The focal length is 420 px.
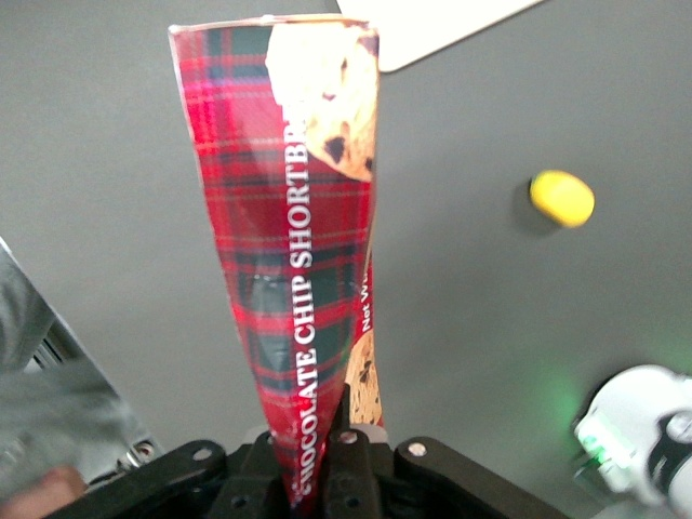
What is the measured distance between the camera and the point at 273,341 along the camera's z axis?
0.087 meters

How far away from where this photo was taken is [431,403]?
63.1 centimetres

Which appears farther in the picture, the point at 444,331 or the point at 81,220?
the point at 444,331

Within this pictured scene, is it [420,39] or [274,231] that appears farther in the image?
[420,39]

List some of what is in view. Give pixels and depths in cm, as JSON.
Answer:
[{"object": "red cookie box", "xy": [297, 249], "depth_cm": 8.3}, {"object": "yellow lemon", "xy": [562, 198], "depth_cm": 50.2}, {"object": "tray", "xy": [434, 27], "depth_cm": 47.1}]

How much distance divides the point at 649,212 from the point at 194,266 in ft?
1.976

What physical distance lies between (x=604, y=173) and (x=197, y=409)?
630 millimetres

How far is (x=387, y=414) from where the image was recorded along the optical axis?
0.631 metres

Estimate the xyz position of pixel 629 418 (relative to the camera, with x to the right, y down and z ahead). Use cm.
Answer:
(39.2, 21.5, 58.2)

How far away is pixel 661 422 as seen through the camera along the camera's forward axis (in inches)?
21.36

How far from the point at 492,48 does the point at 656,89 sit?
21.4 centimetres

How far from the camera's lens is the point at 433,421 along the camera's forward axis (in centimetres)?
64.1

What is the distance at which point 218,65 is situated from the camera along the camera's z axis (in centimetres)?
7.6

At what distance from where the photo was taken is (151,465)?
0.104m

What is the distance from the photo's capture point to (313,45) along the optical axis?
2.98 inches

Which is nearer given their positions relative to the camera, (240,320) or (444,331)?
(240,320)

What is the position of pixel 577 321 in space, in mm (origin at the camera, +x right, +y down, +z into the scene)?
(330, 82, 603)

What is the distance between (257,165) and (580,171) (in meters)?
0.562
